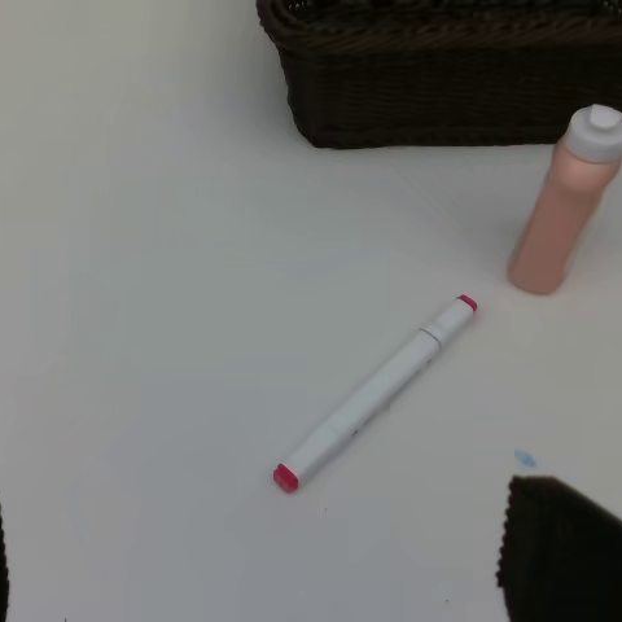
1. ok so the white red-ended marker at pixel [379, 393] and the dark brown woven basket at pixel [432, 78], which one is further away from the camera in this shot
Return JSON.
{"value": "dark brown woven basket"}
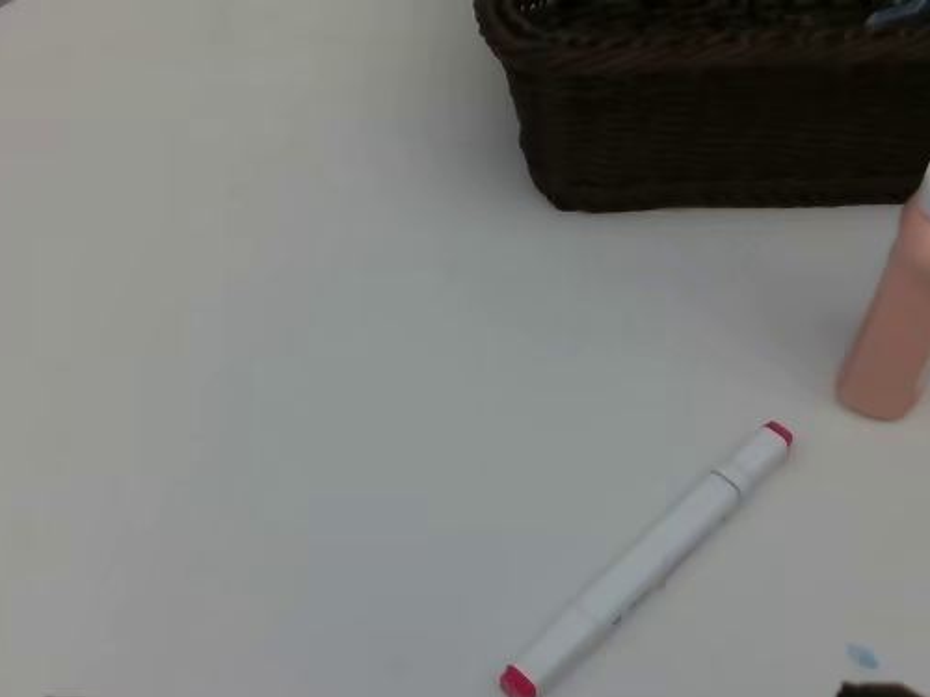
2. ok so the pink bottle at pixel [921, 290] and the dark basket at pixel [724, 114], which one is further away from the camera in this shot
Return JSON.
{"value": "dark basket"}
